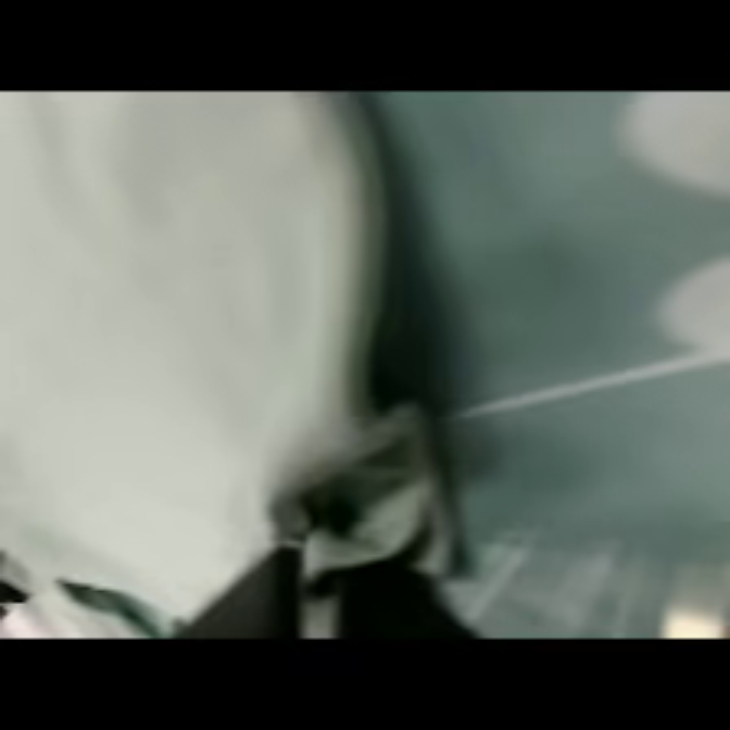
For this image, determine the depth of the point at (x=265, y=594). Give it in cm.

Its depth is about 15.0cm.

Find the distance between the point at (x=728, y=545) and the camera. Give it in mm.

Estimated at 123mm.

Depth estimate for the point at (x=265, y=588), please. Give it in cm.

Its depth is about 15.3cm.

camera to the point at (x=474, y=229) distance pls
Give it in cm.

11.6cm.

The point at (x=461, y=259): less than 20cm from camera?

Yes.

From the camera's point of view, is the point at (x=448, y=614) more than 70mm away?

Yes.

